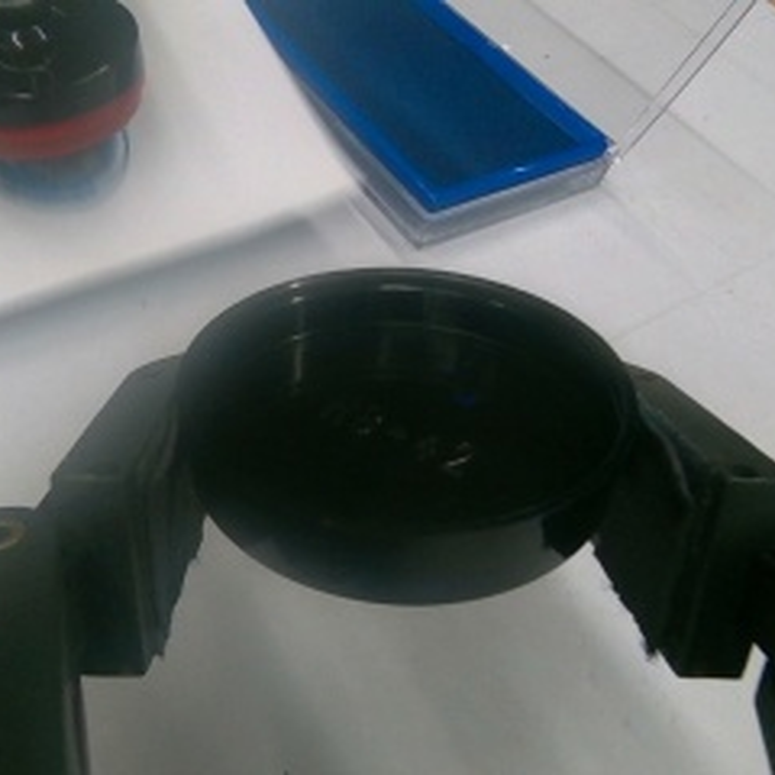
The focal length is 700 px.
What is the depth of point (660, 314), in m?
0.22
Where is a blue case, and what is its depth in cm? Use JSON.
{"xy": [424, 98], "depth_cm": 24.1}
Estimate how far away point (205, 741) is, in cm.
13.0
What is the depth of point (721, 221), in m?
0.26
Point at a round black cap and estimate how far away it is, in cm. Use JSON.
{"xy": [402, 389], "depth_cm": 9.3}
